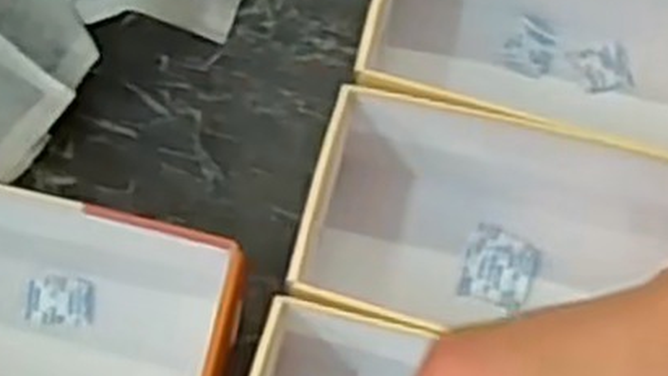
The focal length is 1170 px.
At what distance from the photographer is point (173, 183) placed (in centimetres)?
70.9

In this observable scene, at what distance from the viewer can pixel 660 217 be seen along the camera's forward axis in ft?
2.241

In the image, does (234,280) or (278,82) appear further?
(278,82)

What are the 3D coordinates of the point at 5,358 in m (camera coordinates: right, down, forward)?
(-0.187, 0.098, 0.654)

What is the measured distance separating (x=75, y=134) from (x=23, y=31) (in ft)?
0.243

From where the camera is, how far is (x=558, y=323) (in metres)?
0.386

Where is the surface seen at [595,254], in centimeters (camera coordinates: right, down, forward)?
(15.1, 3.9, 70.4)

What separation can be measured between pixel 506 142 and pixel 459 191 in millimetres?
45

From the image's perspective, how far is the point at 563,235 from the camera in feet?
2.311

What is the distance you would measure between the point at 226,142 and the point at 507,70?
7.15 inches

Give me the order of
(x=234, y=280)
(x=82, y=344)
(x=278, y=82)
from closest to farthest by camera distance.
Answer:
(x=234, y=280) < (x=82, y=344) < (x=278, y=82)

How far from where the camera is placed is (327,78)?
0.733 metres

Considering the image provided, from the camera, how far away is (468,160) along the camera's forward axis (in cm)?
68.9

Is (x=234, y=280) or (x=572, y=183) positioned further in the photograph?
(x=572, y=183)

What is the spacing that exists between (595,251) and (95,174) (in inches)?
11.86

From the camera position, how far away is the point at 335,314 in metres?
0.589

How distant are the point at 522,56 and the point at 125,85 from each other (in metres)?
0.249

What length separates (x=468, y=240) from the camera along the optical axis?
69.6cm

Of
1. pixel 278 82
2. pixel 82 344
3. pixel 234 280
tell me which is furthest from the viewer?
pixel 278 82

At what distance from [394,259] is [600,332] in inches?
12.31

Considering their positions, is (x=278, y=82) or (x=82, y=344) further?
(x=278, y=82)

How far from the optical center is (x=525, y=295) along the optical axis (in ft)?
2.233

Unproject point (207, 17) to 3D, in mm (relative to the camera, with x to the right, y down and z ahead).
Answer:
(-81, -109, 742)
